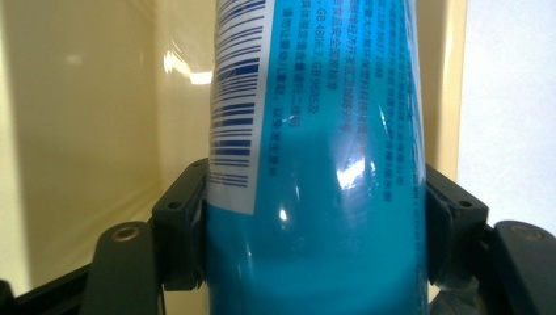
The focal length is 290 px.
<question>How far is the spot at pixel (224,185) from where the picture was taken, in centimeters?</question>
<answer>7.0 centimeters</answer>
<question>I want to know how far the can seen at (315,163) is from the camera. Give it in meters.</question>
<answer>0.062 meters</answer>
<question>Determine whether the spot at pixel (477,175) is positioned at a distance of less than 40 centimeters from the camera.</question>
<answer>yes</answer>
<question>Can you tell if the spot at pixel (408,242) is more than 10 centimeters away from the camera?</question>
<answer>no</answer>
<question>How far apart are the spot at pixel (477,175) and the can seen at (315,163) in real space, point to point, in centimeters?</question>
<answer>31.7 centimeters</answer>
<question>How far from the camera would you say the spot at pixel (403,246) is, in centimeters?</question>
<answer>6.4 centimeters</answer>
